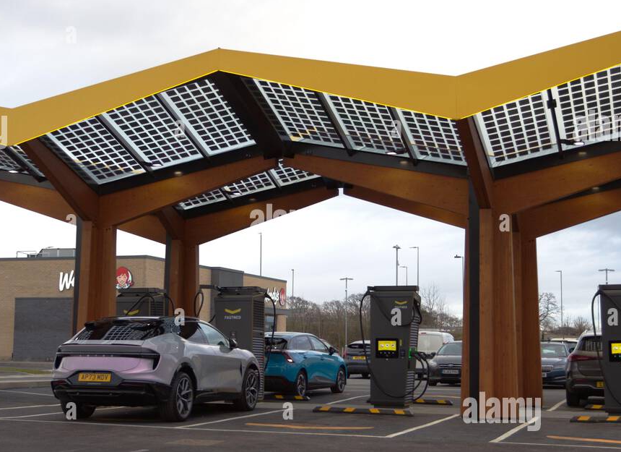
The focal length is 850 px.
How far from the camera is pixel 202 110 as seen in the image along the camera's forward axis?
1680cm

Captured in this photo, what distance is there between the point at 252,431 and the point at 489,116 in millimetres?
7008

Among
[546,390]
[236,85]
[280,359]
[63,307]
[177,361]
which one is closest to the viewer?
[177,361]

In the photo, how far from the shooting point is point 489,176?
16.7m

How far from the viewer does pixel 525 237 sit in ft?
67.2

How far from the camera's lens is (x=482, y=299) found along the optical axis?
1655cm

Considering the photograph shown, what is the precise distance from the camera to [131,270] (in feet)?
150

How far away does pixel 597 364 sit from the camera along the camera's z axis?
55.1ft

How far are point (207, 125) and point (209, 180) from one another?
6.24 ft

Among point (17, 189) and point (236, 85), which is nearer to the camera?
point (236, 85)

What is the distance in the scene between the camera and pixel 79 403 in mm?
13154

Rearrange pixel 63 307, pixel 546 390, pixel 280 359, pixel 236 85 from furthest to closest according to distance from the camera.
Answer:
pixel 63 307, pixel 546 390, pixel 280 359, pixel 236 85

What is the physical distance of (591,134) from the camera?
16.2 m

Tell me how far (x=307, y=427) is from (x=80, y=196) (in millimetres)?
8888

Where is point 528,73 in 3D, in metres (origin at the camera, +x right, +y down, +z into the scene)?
(3.28, -2.28, 12.99)

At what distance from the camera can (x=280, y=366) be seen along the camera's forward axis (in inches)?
740

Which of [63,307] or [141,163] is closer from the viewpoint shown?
[141,163]

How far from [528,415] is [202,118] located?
8.52 metres

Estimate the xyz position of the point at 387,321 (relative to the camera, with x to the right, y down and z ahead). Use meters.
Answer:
(1.45, 1.80, 16.05)

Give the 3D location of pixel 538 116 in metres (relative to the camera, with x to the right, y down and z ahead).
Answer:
(4.02, -1.92, 15.27)

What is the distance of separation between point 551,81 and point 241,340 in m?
8.47

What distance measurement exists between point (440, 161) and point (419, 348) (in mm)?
14943
